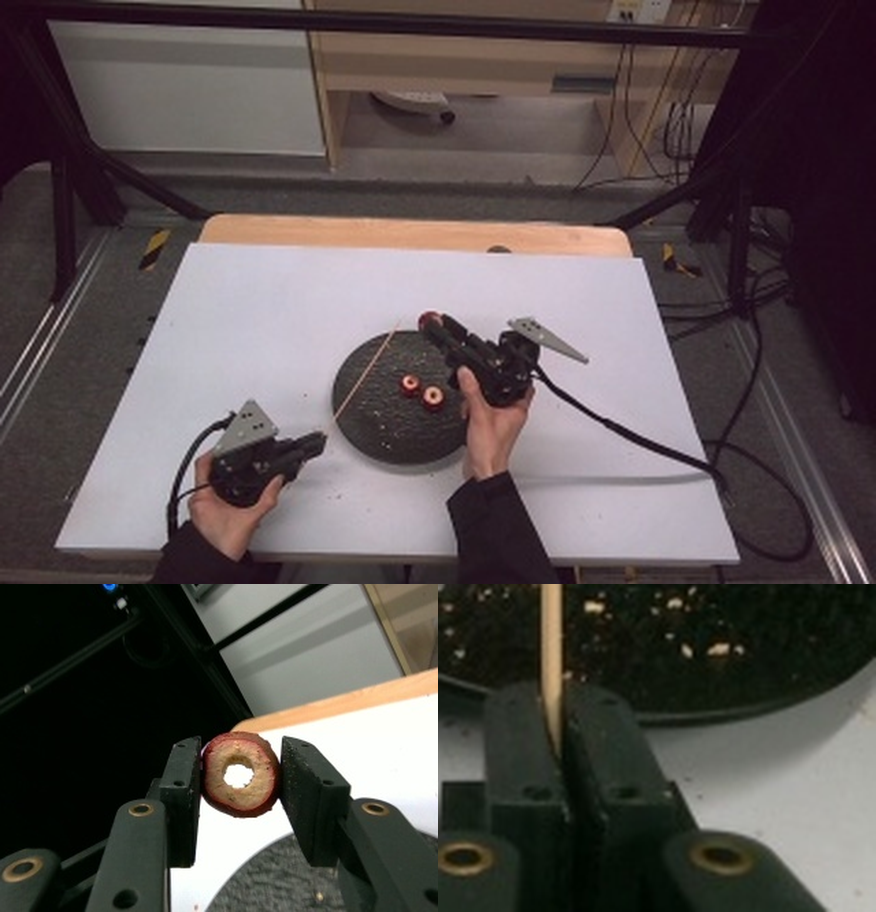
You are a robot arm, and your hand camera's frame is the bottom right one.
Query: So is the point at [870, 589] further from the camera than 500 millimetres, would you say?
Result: nope
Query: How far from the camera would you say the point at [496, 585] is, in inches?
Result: 7.0 inches
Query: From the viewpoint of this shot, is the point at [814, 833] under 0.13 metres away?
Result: nope
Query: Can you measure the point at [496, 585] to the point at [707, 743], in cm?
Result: 6.5 centimetres
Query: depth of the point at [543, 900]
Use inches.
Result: 3.1 inches
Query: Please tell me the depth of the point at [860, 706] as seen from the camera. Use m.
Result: 0.213 metres
